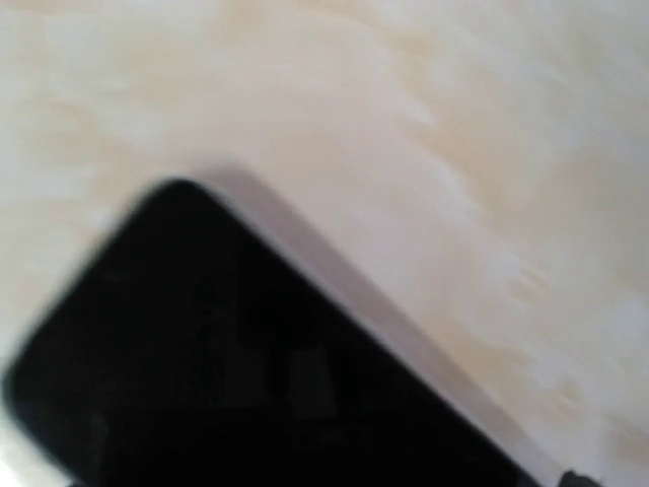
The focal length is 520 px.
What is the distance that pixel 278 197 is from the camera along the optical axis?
0.116 meters

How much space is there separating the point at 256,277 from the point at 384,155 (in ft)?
0.135

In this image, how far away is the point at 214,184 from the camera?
115mm

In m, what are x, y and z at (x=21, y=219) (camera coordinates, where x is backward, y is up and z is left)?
(-0.111, 0.006, 0.070)

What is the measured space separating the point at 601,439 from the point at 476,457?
0.036 m

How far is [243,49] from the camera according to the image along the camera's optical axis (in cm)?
11.8

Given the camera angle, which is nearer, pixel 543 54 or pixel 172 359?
pixel 172 359

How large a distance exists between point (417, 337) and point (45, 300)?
0.086m

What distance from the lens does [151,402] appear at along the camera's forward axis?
103mm

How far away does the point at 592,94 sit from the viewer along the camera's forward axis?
12.5 centimetres

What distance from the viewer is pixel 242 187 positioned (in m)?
0.116

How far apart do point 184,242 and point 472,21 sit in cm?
9.0

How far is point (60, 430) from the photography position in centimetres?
10.4

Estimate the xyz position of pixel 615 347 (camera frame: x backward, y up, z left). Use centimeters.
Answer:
(-12.0, -2.7, -7.6)

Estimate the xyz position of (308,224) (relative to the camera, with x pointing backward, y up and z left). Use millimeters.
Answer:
(-116, 4, 2)

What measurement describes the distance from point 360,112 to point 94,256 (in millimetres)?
68

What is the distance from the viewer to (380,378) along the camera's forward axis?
110mm

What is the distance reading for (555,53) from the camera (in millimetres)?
125

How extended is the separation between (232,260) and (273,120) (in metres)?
0.034
